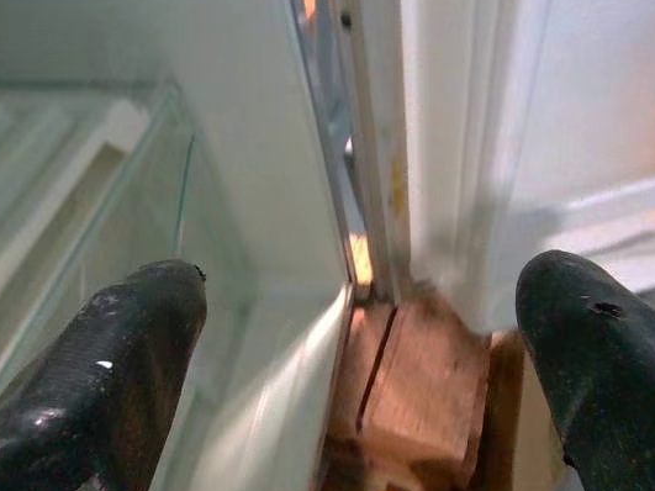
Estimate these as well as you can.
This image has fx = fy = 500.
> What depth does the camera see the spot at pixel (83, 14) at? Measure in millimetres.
Its depth is about 276 mm.
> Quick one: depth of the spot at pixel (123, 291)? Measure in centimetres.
It's roughly 8 cm from the lens.
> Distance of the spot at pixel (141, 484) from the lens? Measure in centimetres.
7 cm, roughly.
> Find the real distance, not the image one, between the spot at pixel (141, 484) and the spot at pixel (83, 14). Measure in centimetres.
The distance is about 28 cm.
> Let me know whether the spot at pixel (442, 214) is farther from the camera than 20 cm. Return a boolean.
True
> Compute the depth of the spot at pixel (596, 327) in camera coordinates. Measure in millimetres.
71 mm, roughly.
